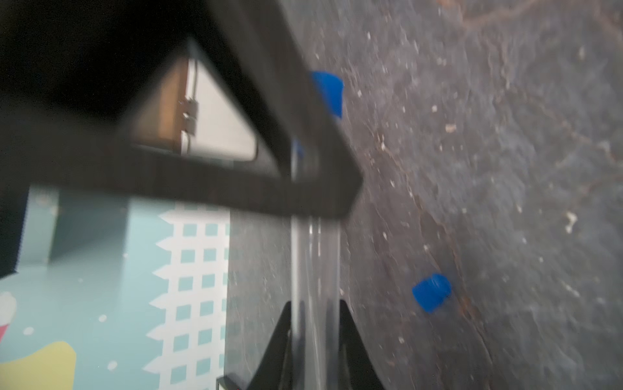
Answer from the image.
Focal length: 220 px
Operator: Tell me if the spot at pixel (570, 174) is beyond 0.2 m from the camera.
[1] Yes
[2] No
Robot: 2
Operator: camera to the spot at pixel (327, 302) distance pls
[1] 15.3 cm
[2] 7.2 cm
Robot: 2
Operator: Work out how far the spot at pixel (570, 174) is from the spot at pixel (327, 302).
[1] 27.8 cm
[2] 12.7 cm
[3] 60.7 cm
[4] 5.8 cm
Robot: 2
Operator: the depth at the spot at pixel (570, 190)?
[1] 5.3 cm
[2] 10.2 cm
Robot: 2
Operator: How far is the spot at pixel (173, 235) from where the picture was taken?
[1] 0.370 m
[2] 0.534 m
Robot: 2
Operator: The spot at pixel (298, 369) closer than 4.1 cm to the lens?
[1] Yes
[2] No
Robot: 2
